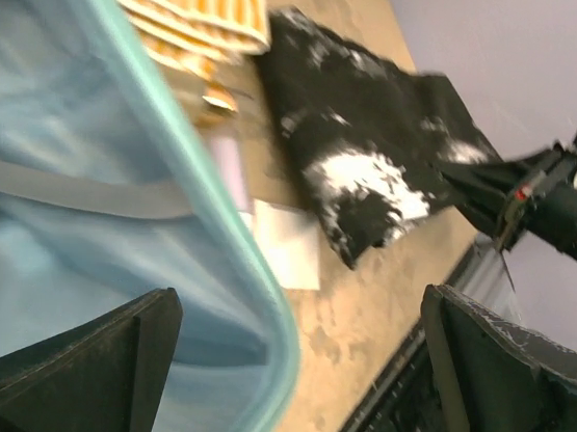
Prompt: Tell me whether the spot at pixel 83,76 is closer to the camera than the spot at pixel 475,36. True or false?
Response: True.

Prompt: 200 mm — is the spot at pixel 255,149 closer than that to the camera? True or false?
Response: False.

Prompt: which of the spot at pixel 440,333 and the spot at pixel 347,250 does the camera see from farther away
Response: The spot at pixel 347,250.

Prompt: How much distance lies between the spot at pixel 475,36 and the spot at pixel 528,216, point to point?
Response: About 355 mm.

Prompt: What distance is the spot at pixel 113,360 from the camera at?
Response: About 105 mm.

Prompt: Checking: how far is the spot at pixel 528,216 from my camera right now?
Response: About 378 mm.

